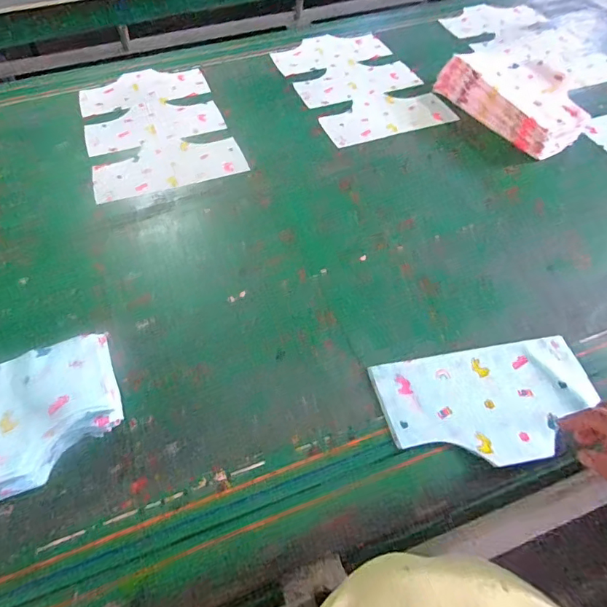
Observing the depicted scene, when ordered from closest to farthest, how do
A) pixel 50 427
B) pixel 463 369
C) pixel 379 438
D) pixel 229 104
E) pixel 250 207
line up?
pixel 50 427 → pixel 379 438 → pixel 463 369 → pixel 250 207 → pixel 229 104

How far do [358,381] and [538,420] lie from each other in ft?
0.810

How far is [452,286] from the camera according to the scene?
2.662 feet

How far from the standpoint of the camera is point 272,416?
2.150 feet

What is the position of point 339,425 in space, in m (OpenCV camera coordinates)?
(0.044, 0.166, 0.659)

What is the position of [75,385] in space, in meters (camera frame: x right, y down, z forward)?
(-0.308, 0.108, 0.578)

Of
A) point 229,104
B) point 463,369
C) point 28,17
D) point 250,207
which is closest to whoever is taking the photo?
point 463,369

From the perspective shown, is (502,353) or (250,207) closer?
(502,353)

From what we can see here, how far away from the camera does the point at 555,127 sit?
39.00 inches

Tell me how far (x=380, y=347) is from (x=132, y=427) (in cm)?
38.6

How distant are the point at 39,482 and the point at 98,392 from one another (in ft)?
0.412

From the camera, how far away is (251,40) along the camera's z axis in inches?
50.27

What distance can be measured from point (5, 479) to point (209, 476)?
0.243m

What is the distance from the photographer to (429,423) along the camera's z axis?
0.672 meters

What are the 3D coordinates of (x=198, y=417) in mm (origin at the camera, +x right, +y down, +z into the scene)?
(-153, 159, 638)

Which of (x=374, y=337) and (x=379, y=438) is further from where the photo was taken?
(x=374, y=337)

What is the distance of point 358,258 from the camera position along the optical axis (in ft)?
2.693

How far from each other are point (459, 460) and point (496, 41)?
48.51 inches

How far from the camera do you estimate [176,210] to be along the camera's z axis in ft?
2.759

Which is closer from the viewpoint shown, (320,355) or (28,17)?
(320,355)

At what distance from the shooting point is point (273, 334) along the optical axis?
0.724 metres

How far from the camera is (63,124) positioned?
95.3cm

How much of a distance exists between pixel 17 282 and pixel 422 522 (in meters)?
0.718
